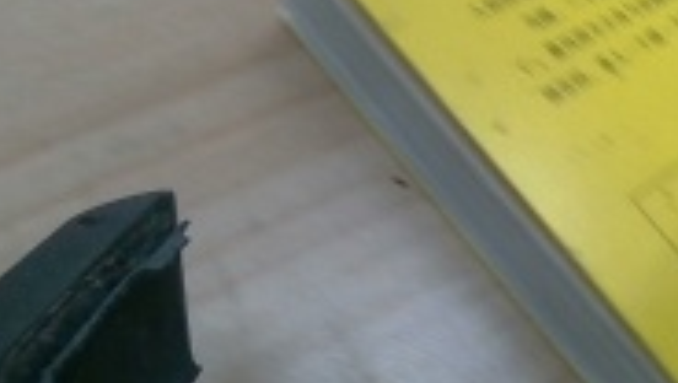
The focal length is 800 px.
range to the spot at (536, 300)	121mm
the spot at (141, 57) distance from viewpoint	150mm
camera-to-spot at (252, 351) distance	124mm
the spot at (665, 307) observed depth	102mm
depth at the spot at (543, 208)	107mm
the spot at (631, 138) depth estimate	113mm
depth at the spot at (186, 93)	146mm
